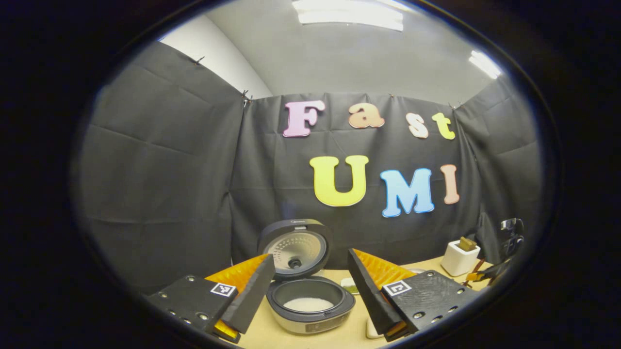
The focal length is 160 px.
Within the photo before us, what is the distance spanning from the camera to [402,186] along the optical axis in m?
0.79

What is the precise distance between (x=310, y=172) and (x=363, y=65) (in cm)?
216.2

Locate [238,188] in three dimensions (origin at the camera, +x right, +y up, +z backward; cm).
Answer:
(-46.3, -9.7, -92.7)

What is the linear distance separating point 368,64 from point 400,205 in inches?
89.23

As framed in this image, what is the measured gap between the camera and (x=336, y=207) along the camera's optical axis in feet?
2.73

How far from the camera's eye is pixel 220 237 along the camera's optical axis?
74.8cm

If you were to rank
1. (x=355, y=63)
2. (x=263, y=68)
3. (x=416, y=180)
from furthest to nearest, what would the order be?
(x=263, y=68) → (x=355, y=63) → (x=416, y=180)

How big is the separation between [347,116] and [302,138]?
35.7cm

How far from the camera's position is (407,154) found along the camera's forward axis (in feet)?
2.72

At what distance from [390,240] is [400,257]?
0.16 m

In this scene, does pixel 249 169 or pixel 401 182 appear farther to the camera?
pixel 249 169

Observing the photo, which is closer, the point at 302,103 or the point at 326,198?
the point at 326,198

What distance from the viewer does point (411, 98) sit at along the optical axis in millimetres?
917

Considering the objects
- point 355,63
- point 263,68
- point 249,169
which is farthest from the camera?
point 263,68

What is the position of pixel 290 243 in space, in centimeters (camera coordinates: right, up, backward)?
(-6.1, -23.9, -44.0)

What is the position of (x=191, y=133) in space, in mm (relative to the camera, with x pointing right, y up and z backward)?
(-664, 271, -651)

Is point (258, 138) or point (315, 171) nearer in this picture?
point (315, 171)

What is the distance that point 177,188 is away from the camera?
544 mm

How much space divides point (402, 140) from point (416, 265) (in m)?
0.89

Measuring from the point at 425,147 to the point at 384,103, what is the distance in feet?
1.57

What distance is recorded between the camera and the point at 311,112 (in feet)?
3.35

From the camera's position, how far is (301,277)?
0.46 metres

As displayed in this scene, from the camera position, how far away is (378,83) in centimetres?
193.3
